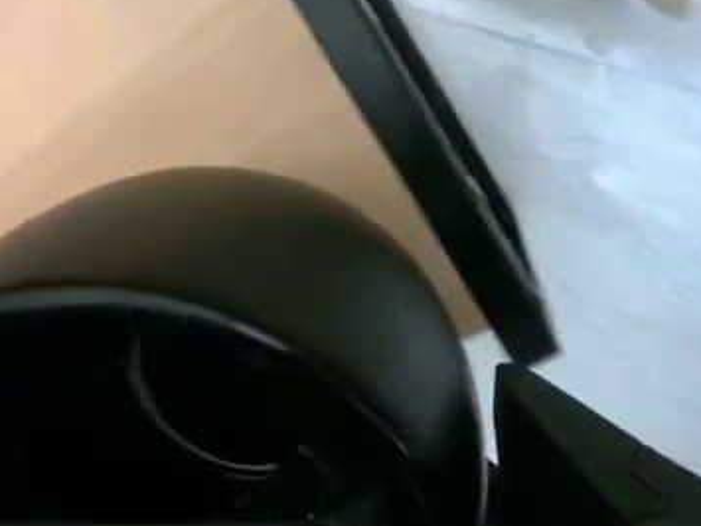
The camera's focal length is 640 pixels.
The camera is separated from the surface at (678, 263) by 297 mm.
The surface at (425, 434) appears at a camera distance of 85 mm.
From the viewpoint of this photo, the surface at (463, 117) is 299 mm away.
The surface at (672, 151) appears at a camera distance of 286 mm.
